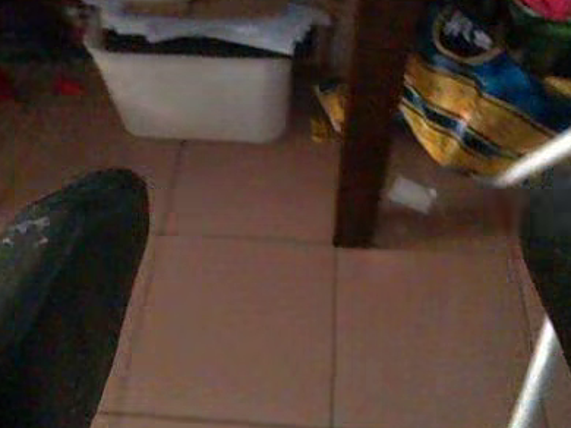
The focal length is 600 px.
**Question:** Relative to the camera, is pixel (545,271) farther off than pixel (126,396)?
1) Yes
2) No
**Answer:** 2

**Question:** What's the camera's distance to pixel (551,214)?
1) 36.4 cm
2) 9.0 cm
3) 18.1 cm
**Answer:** 2

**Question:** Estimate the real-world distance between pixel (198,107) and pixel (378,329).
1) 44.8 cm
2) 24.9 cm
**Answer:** 1

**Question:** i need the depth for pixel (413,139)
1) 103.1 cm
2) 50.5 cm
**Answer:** 1

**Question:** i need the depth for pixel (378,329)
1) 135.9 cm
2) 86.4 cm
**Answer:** 2

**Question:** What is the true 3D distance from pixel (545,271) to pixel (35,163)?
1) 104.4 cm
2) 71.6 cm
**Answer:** 1

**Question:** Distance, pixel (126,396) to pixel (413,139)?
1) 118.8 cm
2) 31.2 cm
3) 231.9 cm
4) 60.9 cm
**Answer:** 4

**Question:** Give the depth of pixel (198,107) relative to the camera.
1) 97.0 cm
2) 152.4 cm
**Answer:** 1

